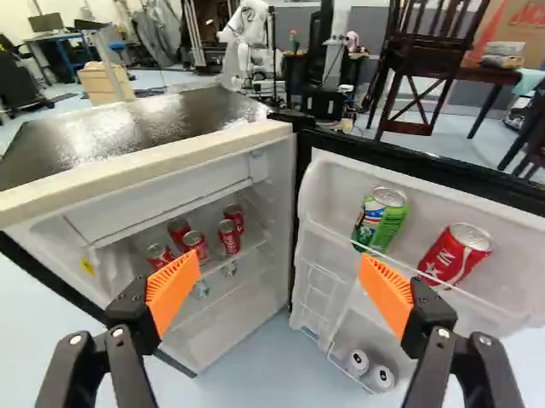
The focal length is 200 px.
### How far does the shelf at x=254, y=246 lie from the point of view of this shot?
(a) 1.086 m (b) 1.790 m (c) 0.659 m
(c) 0.659 m

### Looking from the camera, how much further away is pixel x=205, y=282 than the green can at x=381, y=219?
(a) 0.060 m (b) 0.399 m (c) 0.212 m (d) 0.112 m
(b) 0.399 m

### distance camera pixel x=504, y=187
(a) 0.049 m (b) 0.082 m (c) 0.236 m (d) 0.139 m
(c) 0.236 m

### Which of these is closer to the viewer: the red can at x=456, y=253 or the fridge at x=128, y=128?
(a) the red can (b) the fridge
(a) the red can

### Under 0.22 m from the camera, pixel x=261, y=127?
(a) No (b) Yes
(a) No

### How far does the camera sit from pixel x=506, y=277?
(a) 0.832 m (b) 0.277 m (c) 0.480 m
(b) 0.277 m

